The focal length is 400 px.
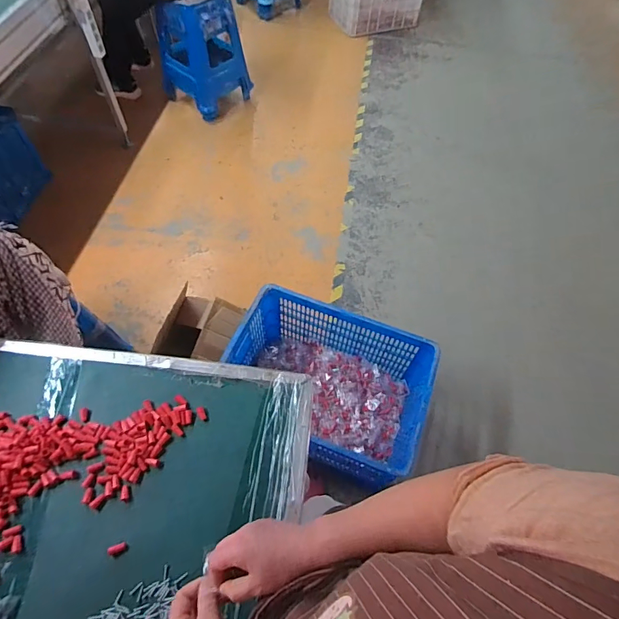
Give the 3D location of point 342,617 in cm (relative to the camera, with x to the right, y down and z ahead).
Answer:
(2.3, 21.4, 27.7)

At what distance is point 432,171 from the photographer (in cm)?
216.5

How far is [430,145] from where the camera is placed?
226.5cm

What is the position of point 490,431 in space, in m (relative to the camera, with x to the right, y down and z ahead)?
(0.721, 0.485, 1.588)

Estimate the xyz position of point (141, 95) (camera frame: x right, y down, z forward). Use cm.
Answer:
(-97.9, -125.2, 234.7)

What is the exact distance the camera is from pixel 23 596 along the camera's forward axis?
1.836 ft

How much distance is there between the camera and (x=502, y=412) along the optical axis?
1.630m

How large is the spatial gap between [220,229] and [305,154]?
2.146ft

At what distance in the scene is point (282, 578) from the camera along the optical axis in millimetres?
442

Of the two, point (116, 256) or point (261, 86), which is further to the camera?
point (261, 86)

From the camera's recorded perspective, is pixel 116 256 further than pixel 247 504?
Yes

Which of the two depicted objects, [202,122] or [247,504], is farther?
[202,122]

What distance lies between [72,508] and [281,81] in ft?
8.660

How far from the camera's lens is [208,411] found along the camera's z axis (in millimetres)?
696

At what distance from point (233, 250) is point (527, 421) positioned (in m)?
1.445

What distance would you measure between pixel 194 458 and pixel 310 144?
1937mm

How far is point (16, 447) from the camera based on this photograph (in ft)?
2.123

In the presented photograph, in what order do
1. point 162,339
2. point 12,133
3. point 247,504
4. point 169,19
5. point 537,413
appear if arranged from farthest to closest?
point 169,19, point 12,133, point 537,413, point 162,339, point 247,504

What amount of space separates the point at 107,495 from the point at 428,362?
92.5cm

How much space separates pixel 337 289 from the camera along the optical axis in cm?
179.1

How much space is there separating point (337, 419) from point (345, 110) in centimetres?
186.6

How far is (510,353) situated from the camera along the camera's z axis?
1.700 metres

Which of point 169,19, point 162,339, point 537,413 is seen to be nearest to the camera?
point 162,339
